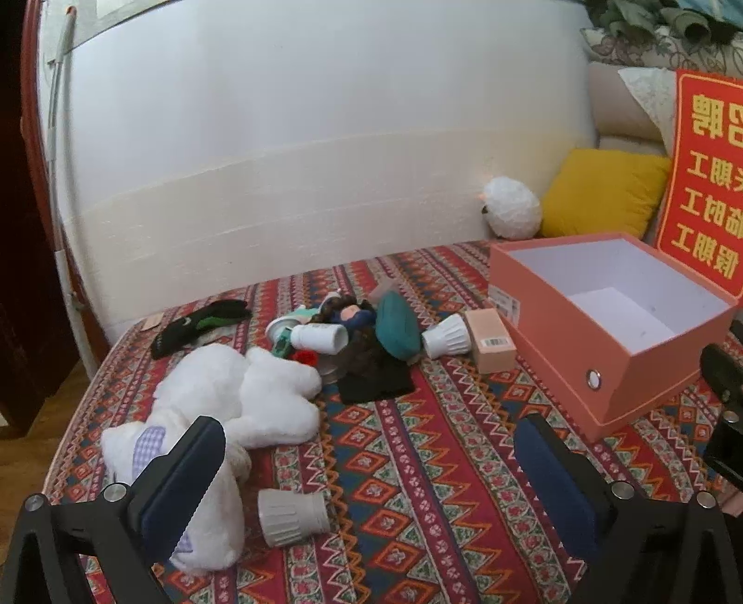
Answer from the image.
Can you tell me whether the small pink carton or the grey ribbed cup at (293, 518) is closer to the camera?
the grey ribbed cup
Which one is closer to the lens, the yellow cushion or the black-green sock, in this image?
the black-green sock
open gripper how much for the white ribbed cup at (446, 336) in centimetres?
6.6 centimetres
